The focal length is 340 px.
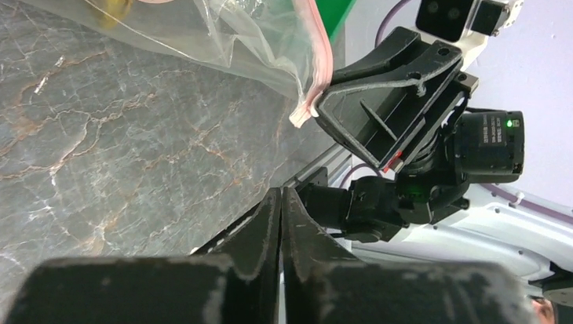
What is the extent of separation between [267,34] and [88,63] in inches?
4.35

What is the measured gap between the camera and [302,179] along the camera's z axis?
20.56 inches

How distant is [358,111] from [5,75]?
7.47 inches

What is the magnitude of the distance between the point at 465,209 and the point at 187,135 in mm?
294

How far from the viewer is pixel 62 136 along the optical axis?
19.0cm

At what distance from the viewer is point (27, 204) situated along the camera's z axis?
0.582 feet

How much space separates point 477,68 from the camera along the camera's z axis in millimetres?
649

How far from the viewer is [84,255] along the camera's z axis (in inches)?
8.43

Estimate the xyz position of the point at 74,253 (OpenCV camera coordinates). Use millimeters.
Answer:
(-128, 55, 204)

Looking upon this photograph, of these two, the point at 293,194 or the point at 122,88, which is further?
the point at 122,88

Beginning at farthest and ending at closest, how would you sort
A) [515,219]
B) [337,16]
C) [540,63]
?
1. [540,63]
2. [337,16]
3. [515,219]

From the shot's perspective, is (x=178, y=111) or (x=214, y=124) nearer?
(x=178, y=111)

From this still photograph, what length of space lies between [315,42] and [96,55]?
135 mm

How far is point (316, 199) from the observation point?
49.6 cm

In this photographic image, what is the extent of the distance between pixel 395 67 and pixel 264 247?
20.4 cm

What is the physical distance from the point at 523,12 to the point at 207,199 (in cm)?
64.6

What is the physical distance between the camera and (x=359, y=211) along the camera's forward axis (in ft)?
1.484

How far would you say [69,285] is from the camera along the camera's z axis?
3.2 centimetres

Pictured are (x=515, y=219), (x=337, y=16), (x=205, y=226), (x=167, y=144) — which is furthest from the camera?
(x=337, y=16)

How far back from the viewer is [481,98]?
25.96 inches

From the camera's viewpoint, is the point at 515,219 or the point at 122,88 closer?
the point at 122,88

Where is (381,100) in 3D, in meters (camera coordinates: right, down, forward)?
(0.063, -0.041, 0.225)

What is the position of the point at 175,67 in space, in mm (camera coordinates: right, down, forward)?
(-88, -75, 266)
